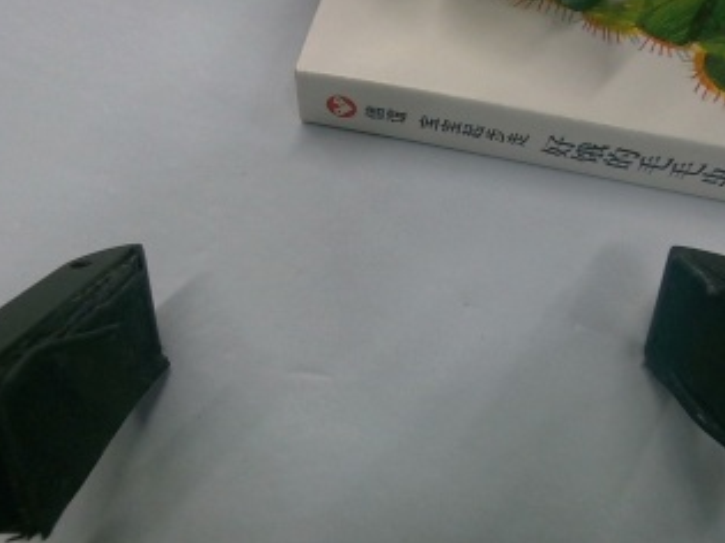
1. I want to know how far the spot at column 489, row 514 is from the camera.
Depth: 8.6 cm.
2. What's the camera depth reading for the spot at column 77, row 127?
Around 11.7 cm.
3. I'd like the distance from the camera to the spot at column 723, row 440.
Maybe 6.8 cm.
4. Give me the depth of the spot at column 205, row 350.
Its depth is about 9.7 cm.
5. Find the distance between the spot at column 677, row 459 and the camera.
Approximately 8.9 cm.
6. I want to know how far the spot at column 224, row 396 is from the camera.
The depth is 9.4 cm.
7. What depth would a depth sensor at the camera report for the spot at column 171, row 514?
8.6 cm.
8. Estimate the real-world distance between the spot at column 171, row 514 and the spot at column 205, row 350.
Roughly 2.9 cm in a straight line.
